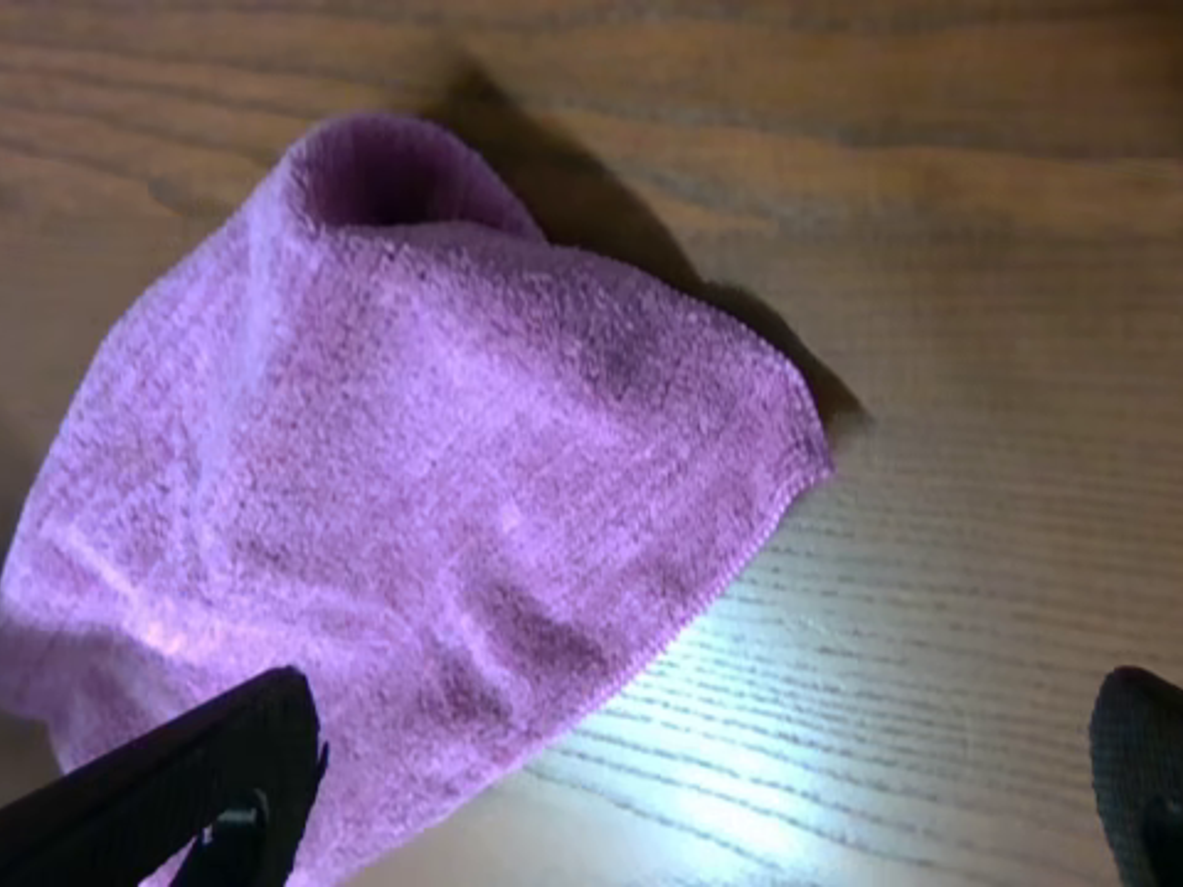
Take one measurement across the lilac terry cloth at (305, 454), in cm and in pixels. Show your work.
Real size ≈ 17.9 cm
Endpoints: (139, 302), (587, 711)
Size in pixels = √((587 - 139)² + (711 - 302)²) = 607 px
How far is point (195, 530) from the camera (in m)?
0.227
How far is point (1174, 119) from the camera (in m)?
0.169
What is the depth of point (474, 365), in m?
0.190
